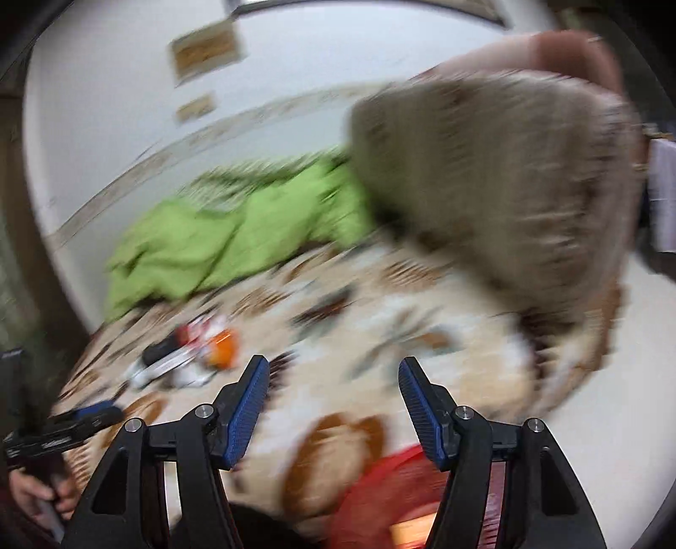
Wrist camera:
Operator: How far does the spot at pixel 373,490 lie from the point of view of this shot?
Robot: 7.6 inches
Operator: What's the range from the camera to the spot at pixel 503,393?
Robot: 9.5 inches
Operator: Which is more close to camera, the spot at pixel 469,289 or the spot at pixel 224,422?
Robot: The spot at pixel 224,422
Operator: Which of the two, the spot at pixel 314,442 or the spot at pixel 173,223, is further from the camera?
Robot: The spot at pixel 173,223
